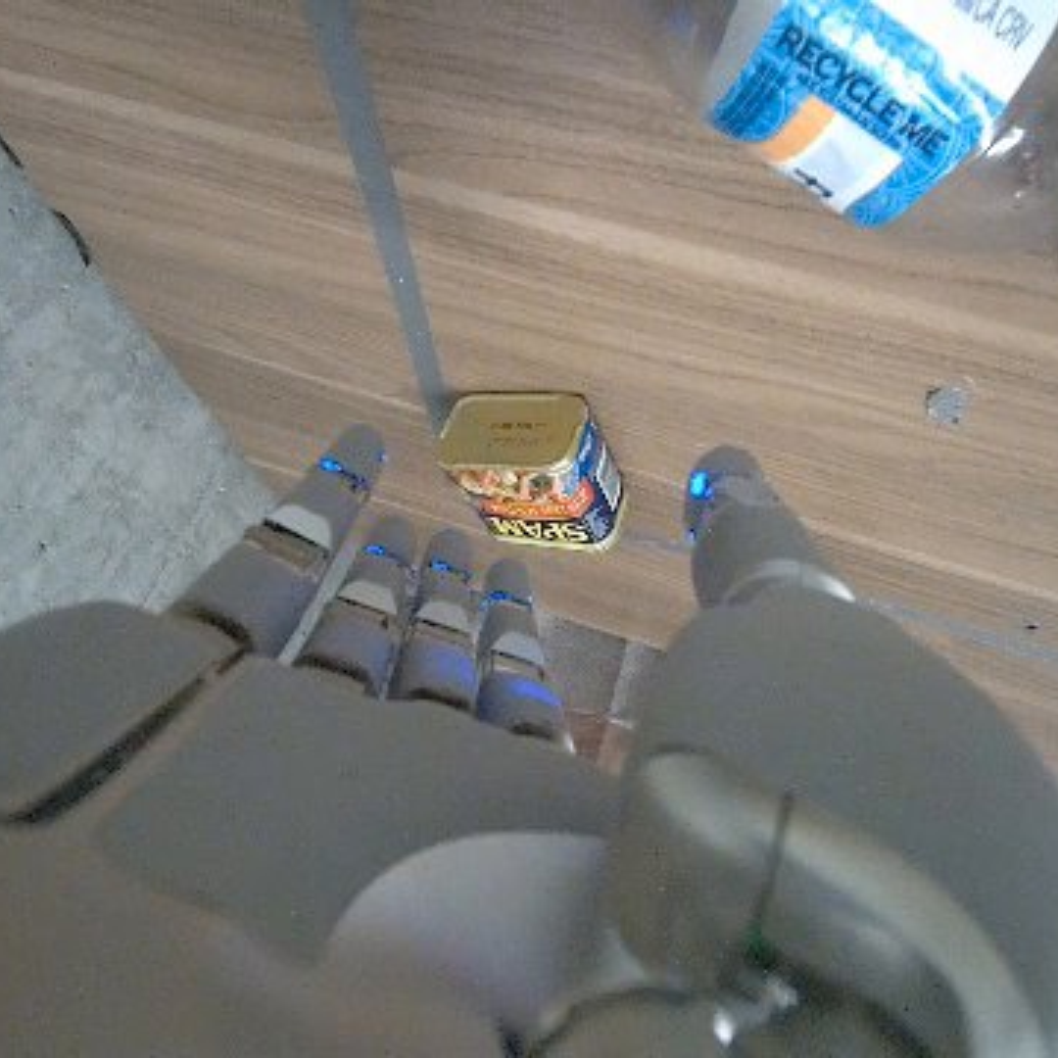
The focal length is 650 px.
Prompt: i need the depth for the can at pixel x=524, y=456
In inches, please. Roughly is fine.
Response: 14 in

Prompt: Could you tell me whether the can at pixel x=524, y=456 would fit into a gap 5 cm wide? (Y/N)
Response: N

